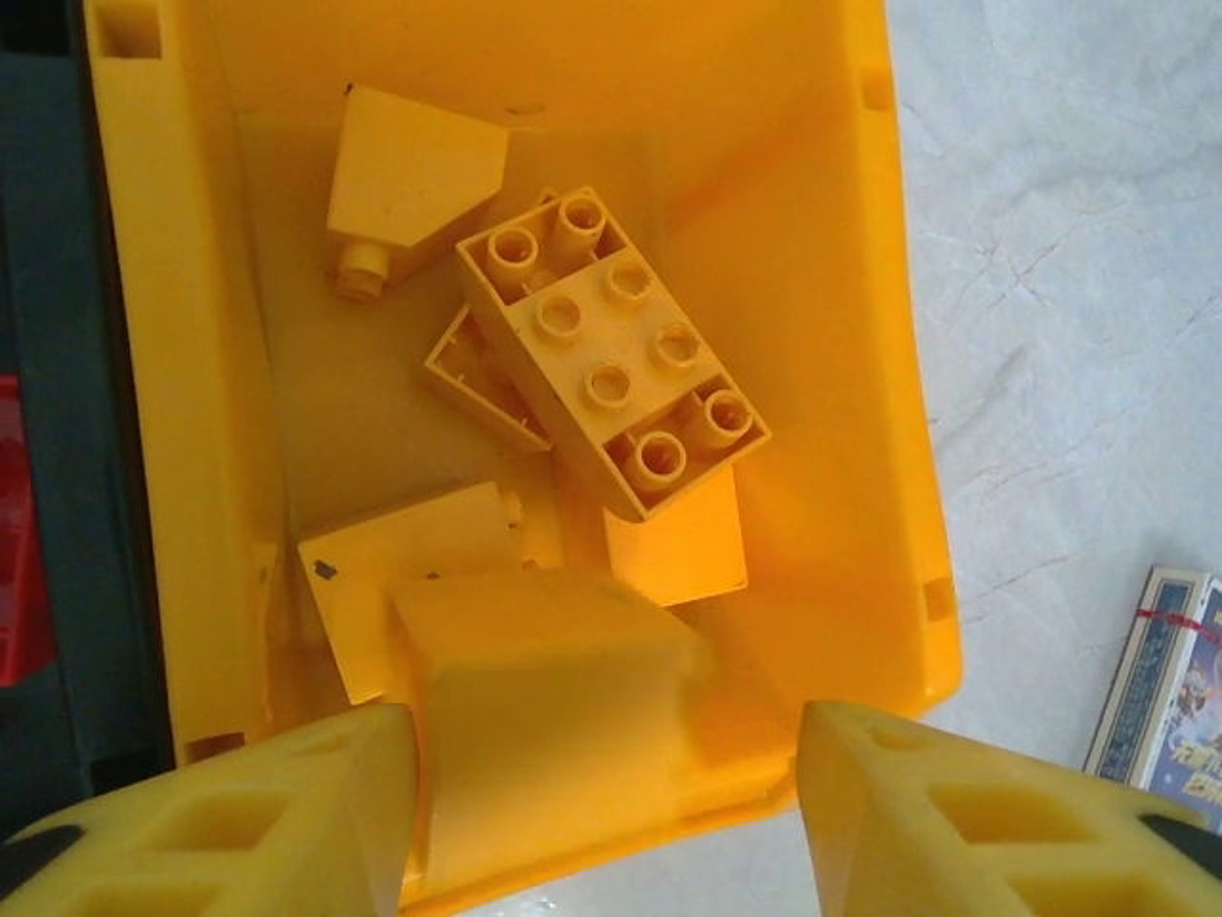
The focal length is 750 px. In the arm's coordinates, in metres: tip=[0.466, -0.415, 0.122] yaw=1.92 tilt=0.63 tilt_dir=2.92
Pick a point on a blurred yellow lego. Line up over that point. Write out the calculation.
Blurred yellow lego: pixel (554, 707)
Where the gripper would land: (566, 714)
Gap right in the image ≈ -0.002 m
Gap up in the image ≈ 0.002 m
Image right, in the arm's axes = (cos(yaw), sin(yaw)) = (cos(1.92), sin(1.92)) = (-0.342, 0.940)
Image up, in the arm's axes = (-sin(yaw), cos(yaw)) = (-0.940, -0.342)
Move = gap right × image right + gap up × image up = -0.002 × (-0.342, 0.940) + 0.002 × (-0.940, -0.342) = (-0.001, -0.003) m
Target = tip + move = (0.466, -0.415) + (-0.001, -0.003) = (0.465, -0.418) m
Distance to move = √((-0.001)² + (-0.003)²) = 0.003 m
Already lined up (within 0.02 m)? 0.003 < 0.02, so yes
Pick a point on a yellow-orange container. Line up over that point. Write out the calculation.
Yellow-orange container: pixel (898, 383)
Where the gripper would land: (566, 714)
Gap right in the image ≈ 0.061 m
Gap up in the image ≈ 0.051 m
Image right, in the arm's axes = (cos(yaw), sin(yaw)) = (cos(1.92), sin(1.92)) = (-0.342, 0.940)
Image up, in the arm's axes = (-sin(yaw), cos(yaw)) = (-0.940, -0.342)
Move = gap right × image right + gap up × image up = 0.061 × (-0.342, 0.940) + 0.051 × (-0.940, -0.342) = (-0.069, 0.040) m
Target = tip + move = (0.466, -0.415) + (-0.069, 0.040) = (0.397, -0.375) m
Distance to move = √((-0.069)² + 0.040²) = 0.080 m
Already lined up (within 0.02 m)? 0.080 ≥ 0.02, so no
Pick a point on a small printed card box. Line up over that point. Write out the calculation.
Small printed card box: pixel (1165, 688)
Where the gripper would land: (566, 714)
Gap right in the image ≈ 0.222 m
Gap up in the image ≈ -0.029 m (measured in the arm's xy plane; from this camera angle, the point appears above the landing spot)
Image right, in the arm's axes = (cos(yaw), sin(yaw)) = (cos(1.92), sin(1.92)) = (-0.342, 0.940)
Image up, in the arm's axes = (-sin(yaw), cos(yaw)) = (-0.940, -0.342)
Move = gap right × image right + gap up × image up = 0.222 × (-0.342, 0.940) + (-0.029) × (-0.940, -0.342) = (-0.049, 0.219) m
Target = tip + move = (0.466, -0.415) + (-0.049, 0.219) = (0.417, -0.196) m
Distance to move = √((-0.049)² + 0.219²) = 0.224 m
Already lined up (within 0.02 m)? 0.224 ≥ 0.02, so no
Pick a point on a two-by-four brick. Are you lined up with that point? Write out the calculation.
Two-by-four brick: pixel (611, 354)
Where the gripper would land: (566, 714)
Gap right in the image ≈ 0.018 m
Gap up in the image ≈ 0.058 m
Image right, in the arm's axes = (cos(yaw), sin(yaw)) = (cos(1.92), sin(1.92)) = (-0.342, 0.940)
Image up, in the arm's axes = (-sin(yaw), cos(yaw)) = (-0.940, -0.342)
Move = gap right × image right + gap up × image up = 0.018 × (-0.342, 0.940) + 0.058 × (-0.940, -0.342) = (-0.061, -0.003) m
Target = tip + move = (0.466, -0.415) + (-0.061, -0.003) = (0.405, -0.418) m
Distance to move = √((-0.061)² + (-0.003)²) = 0.061 m
Lined up (within 0.02 m)? 0.061 ≥ 0.02, so no
